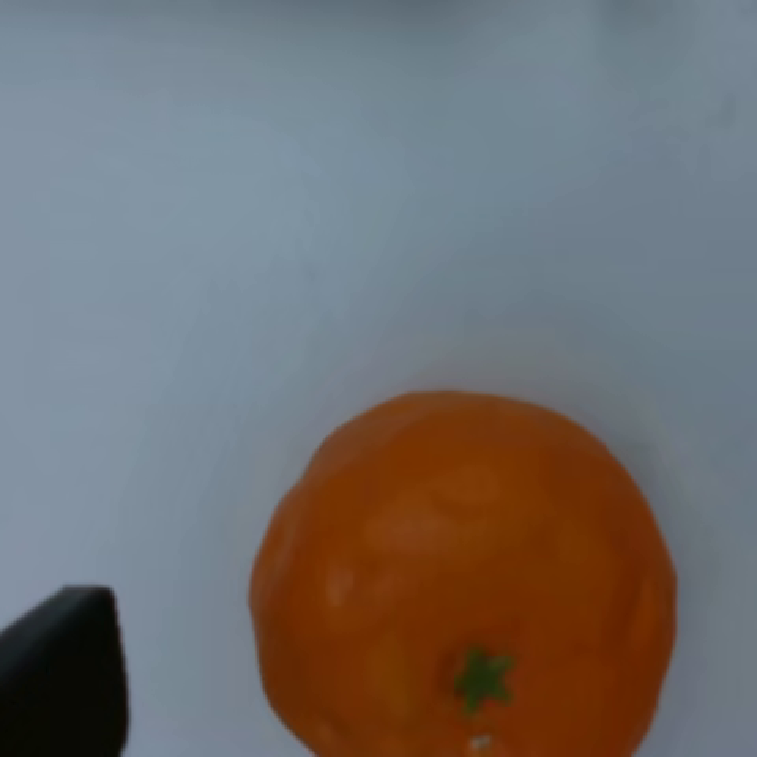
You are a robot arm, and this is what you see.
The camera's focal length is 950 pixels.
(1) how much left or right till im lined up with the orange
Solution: My estimate is 0.3 cm to the left.
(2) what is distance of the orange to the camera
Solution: Depth: 13.6 cm.
